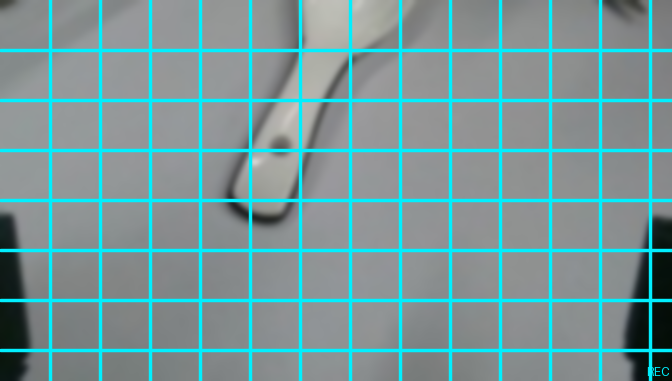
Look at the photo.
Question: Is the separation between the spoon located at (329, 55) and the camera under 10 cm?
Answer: nope

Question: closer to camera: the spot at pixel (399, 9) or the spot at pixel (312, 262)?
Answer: spot at pixel (312, 262)

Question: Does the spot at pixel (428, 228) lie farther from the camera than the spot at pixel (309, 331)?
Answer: yep

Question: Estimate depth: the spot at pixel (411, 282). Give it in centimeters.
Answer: 16.6

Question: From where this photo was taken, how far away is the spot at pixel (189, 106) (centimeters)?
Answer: 19.0

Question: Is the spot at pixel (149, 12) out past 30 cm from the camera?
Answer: nope

